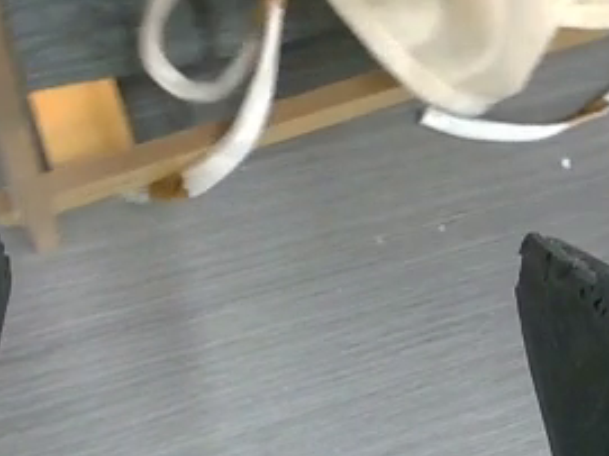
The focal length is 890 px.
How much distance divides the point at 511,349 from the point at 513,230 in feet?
0.20

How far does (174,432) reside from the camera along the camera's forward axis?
413 mm

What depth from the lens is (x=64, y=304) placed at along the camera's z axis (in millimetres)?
406

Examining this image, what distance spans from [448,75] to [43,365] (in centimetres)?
22.1

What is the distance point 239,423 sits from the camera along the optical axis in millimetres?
421

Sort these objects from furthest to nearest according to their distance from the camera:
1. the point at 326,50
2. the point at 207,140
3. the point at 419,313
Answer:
the point at 419,313, the point at 326,50, the point at 207,140

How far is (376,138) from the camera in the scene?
1.470 ft

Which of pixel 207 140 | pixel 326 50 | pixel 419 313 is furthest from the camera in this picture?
pixel 419 313

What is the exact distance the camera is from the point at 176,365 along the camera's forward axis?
416 millimetres

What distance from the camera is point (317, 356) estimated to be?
43.2 centimetres

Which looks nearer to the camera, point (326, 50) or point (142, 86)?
point (142, 86)

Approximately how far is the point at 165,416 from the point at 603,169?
10.29 inches

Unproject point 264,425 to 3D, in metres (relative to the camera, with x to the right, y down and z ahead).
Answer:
(-0.019, 0.092, 0.423)

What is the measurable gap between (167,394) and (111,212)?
0.289 feet

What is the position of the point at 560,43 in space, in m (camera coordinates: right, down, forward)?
(0.136, -0.098, 0.465)

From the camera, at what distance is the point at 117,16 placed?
0.35 m

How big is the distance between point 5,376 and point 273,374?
122 millimetres

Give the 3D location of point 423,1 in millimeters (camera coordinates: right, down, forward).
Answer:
(44, -84, 321)

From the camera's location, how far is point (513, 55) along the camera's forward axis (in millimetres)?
332

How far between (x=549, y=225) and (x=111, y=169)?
248 millimetres

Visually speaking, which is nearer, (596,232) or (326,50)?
(326,50)

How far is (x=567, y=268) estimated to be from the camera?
126mm
